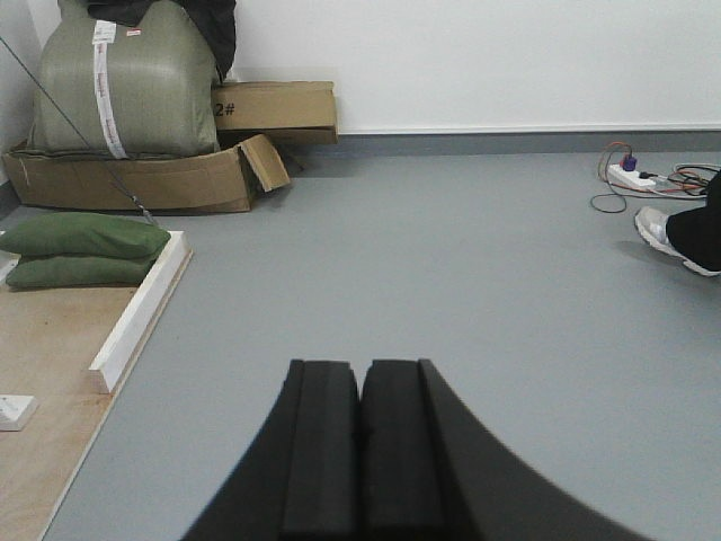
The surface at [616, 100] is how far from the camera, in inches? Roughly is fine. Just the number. 97
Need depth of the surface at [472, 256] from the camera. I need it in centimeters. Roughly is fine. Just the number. 186
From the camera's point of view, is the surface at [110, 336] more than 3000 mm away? No
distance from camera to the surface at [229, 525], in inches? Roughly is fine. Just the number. 3
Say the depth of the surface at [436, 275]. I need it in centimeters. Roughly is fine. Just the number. 176
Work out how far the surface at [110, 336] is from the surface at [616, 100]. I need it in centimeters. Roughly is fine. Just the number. 222
